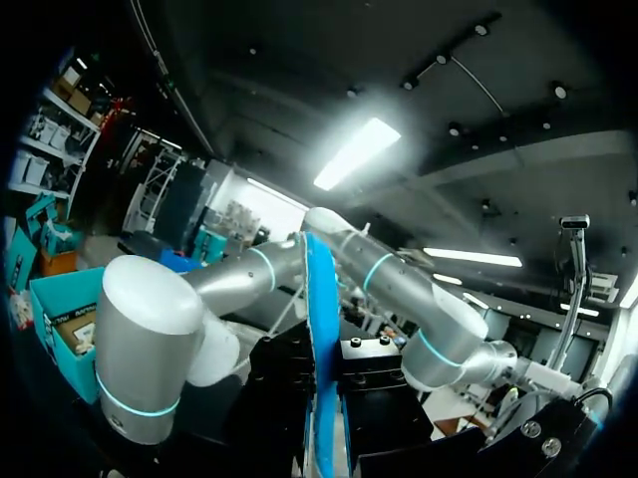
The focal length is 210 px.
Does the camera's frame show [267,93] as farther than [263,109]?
No

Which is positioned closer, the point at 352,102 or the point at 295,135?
the point at 352,102

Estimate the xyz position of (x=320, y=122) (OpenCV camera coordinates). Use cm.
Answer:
(-7.3, -174.8, 264.8)

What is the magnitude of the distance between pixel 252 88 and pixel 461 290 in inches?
259.20

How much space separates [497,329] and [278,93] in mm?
6995

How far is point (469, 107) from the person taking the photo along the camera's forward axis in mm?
1312

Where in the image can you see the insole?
(321, 330)

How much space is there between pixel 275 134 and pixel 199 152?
2.475 meters

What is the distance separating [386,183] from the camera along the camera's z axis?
3.235 meters

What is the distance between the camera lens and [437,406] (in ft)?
6.708

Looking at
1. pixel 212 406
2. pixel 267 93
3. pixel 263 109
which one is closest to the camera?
pixel 212 406

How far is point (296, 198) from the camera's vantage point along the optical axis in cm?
474.9

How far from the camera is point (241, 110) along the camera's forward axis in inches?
115.48

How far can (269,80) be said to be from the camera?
2.126 m

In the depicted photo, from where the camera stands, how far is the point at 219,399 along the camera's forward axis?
46.4 cm

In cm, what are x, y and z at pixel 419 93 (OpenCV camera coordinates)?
(91.7, -149.4, 151.3)

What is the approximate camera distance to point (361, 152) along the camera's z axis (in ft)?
7.229

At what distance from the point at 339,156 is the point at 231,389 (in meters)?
2.551
